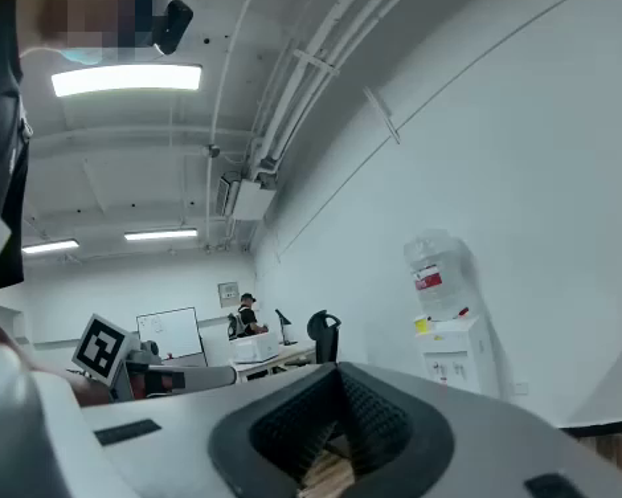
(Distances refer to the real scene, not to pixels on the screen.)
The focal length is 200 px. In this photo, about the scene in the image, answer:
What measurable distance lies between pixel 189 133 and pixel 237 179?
2.909ft

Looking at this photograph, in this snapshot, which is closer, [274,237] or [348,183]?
[348,183]

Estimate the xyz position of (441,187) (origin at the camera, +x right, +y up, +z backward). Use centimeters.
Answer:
(75.8, 37.9, -100.5)

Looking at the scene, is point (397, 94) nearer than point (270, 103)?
Yes

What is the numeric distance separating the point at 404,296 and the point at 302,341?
6.599ft

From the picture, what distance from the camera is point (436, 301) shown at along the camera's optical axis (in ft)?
2.751

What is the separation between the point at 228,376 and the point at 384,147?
161.4 centimetres

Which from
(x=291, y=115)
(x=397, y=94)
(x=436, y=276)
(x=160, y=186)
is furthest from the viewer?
(x=160, y=186)

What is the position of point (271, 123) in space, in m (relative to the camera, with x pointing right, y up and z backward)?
(-0.386, 1.157, -1.713)

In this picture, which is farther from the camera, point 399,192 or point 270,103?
point 270,103

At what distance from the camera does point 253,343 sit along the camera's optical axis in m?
1.725

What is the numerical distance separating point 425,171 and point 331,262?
1.259m

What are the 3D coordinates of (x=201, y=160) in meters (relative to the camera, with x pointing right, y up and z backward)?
(-1.624, 1.290, -2.715)

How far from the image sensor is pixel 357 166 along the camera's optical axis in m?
1.629

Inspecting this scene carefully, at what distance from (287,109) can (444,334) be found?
6.595ft

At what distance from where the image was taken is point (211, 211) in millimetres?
3557

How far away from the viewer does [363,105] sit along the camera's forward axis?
4.958 ft

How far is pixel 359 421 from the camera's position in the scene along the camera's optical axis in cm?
7.4

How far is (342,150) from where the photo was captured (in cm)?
180.5

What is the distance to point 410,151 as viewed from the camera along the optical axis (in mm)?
1170

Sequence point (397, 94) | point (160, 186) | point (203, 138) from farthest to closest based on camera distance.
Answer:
point (160, 186), point (203, 138), point (397, 94)

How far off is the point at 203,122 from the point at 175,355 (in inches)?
152.53

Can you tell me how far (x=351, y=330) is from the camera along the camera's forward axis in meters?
1.820
